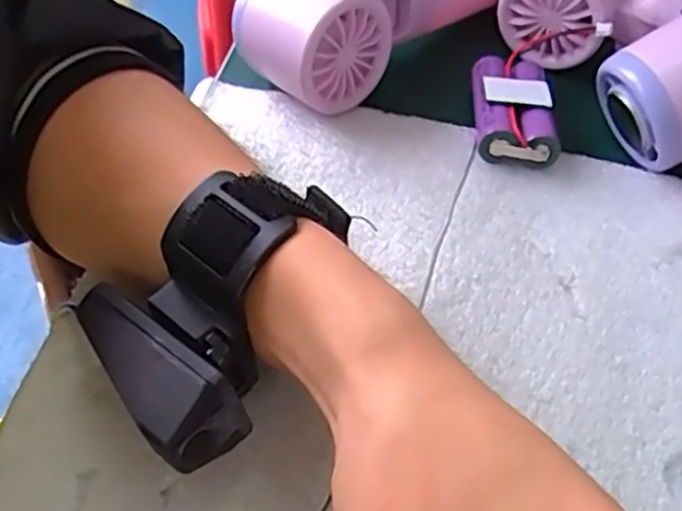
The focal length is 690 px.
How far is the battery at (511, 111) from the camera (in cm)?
32.6
